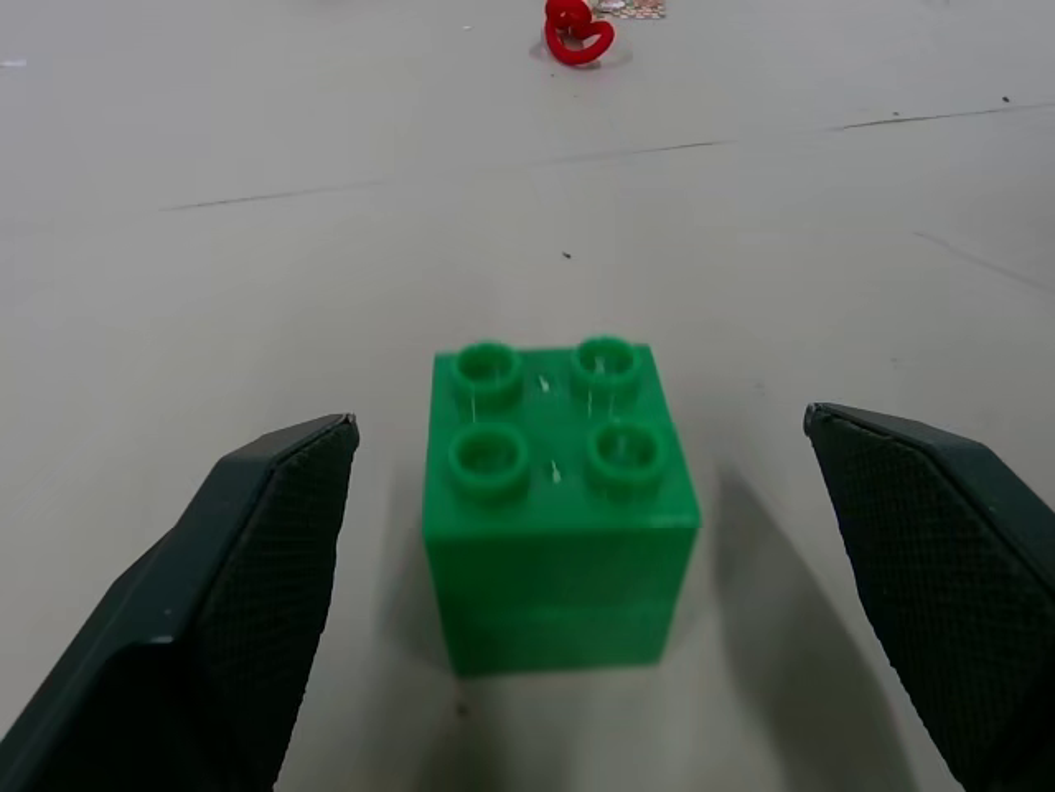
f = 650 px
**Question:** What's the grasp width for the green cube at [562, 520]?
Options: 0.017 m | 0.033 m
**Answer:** 0.033 m

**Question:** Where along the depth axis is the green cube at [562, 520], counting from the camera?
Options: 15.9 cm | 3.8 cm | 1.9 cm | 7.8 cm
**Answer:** 7.8 cm

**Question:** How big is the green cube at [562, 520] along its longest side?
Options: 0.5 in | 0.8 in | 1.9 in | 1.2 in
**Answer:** 1.9 in

